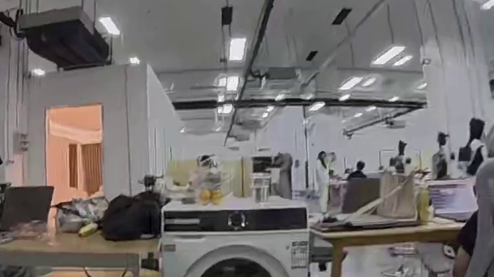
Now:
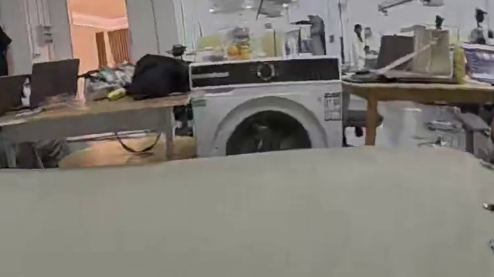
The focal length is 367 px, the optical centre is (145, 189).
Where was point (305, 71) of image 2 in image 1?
[274, 219]
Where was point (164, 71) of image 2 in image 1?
[137, 215]
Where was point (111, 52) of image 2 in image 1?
[82, 165]
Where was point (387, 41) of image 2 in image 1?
[353, 180]
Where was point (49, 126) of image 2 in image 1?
[18, 256]
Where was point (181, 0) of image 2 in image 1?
[155, 122]
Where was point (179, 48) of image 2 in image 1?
[150, 178]
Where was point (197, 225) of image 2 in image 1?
out of view
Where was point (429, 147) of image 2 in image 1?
out of view
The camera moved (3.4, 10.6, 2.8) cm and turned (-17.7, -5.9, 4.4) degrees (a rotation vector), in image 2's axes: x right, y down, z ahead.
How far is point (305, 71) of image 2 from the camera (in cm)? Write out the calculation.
Match in image 1: (274, 219)
Lens distortion: too large to triangulate
Estimated depth ≈ 125.7 cm
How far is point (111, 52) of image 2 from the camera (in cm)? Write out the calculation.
Match in image 1: (82, 165)
Lens distortion: too large to triangulate
Estimated depth ≈ 642.3 cm
